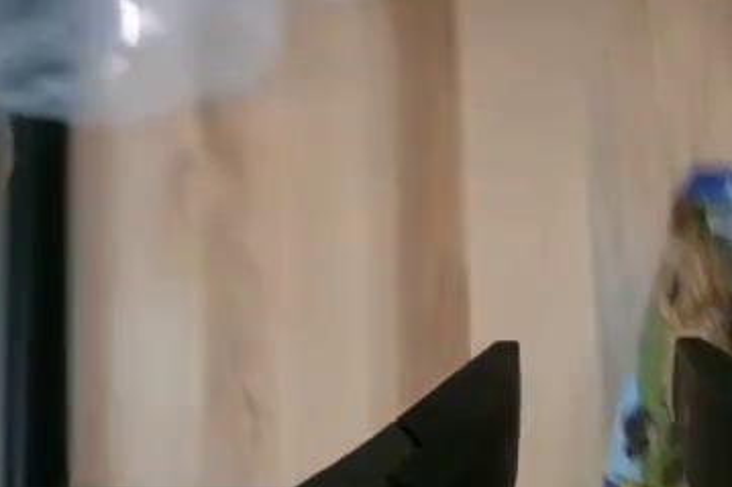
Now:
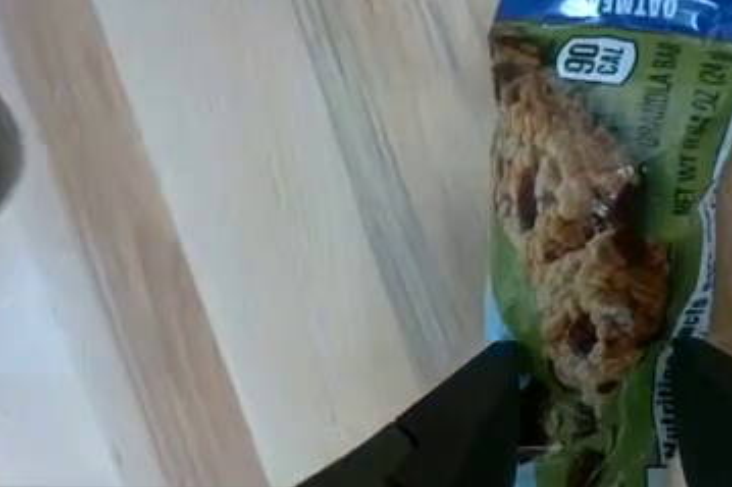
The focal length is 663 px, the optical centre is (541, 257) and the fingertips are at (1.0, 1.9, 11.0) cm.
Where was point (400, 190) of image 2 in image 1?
[623, 266]
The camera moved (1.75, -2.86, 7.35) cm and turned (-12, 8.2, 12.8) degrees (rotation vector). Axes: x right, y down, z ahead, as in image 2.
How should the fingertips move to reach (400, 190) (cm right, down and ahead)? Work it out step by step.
Match in image 1: (623, 266)
Lens distortion: small
Corrected for the turn = (623, 266) rotated by (12, -8.2, -12.8) degrees = (513, 119)
Shift in x = 513 - 400 = 113 px
Pixels from centre = 513 - 541 = -28 px
Depth = (focal length × move right - pixels from centre × move ahead) / shift = (663 × 1.75 - (-28) × 7.35) / 113 = (1160.25 - (-205.8)) / 113 = 1366.05 / 113 = 12.1 cm
Right of the camera = (x - centre x) × depth / focal length = (400 - 541) × 12.1 / 663 = -2.6 cm
Down from the camera = (y - centre y) × depth / focal length = (190 - 257) × 12.1 / 663 = -1.2 cm
From the fingertips = (right, down, depth) - fingertips = (-2.6, -1.2, 12.1) - (1.0, 1.9, 11.0) = (-3.6, -3.1, 1.1) cm
Would the fingertips close on that exact spot? no
